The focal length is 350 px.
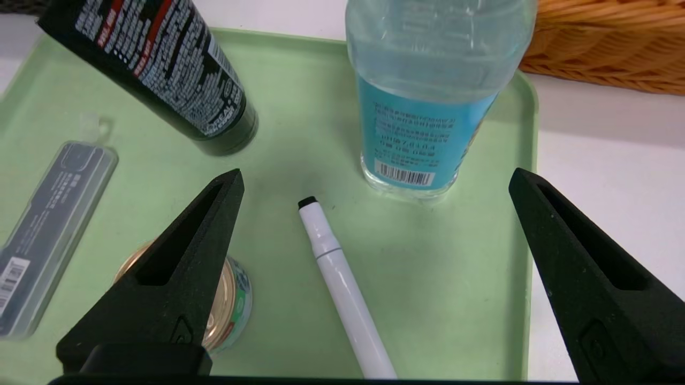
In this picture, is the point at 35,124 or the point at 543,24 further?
the point at 35,124

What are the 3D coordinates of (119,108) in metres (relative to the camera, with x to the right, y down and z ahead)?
(-0.171, -0.066, 0.261)

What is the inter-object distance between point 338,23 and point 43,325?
0.943 ft

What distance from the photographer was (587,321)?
0.241 feet

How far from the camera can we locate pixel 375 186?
219mm

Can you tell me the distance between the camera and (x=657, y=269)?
195 millimetres

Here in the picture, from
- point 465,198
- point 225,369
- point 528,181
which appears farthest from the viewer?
point 465,198

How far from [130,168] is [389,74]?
0.21 metres

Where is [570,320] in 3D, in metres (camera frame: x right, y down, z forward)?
(0.052, 0.029, 0.080)

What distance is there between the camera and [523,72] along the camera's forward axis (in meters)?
0.25

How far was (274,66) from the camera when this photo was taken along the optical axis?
263 millimetres

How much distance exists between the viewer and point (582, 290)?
76 millimetres

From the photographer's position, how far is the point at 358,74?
0.13 meters

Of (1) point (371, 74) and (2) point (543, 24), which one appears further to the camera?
(2) point (543, 24)

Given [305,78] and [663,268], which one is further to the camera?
[305,78]

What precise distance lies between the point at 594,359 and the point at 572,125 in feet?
0.67

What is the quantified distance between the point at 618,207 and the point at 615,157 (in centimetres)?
3.4

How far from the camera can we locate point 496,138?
0.23 metres

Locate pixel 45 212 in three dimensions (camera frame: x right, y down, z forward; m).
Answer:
(-0.190, 0.011, 0.218)

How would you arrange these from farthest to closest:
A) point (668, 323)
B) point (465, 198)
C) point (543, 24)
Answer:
point (465, 198) > point (543, 24) > point (668, 323)

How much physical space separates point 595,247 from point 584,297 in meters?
0.01

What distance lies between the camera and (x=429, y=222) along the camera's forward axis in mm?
212
